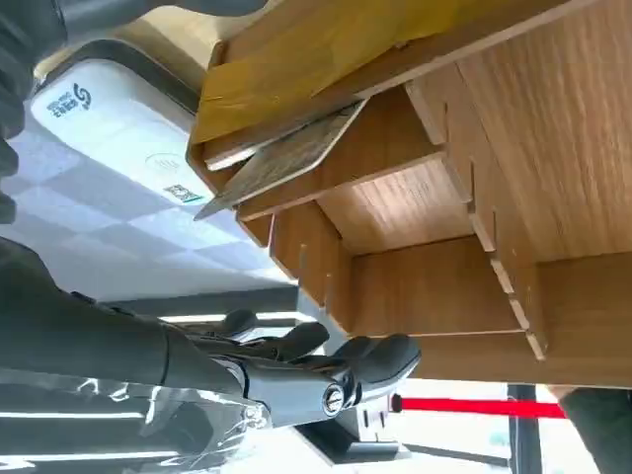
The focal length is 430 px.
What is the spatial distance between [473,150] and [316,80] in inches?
2.56

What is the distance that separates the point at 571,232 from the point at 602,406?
2.422 ft

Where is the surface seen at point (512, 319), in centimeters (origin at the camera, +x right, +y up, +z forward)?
(9.0, -3.8, 19.9)

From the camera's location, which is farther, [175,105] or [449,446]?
[449,446]

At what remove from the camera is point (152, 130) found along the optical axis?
23.3cm

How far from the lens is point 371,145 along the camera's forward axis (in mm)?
161

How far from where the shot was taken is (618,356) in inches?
7.52

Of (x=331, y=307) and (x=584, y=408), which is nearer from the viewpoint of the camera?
(x=331, y=307)

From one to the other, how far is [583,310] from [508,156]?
8.5 centimetres

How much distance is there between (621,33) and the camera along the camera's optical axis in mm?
142

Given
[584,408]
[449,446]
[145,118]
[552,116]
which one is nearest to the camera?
[552,116]

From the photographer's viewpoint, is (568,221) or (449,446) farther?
(449,446)

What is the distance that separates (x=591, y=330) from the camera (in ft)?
0.658

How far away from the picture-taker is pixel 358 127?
0.170 m

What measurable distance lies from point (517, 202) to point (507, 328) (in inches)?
2.30

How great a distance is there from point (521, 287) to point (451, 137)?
84 millimetres

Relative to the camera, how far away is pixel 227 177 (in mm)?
194

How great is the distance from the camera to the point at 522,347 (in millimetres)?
216

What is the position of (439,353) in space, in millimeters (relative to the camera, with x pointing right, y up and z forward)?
(69, -65, 240)

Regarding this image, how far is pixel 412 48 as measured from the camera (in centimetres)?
12.6

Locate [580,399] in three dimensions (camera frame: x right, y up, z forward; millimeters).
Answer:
(488, -301, 794)

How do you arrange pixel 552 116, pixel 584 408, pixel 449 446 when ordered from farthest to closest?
pixel 449 446 > pixel 584 408 > pixel 552 116
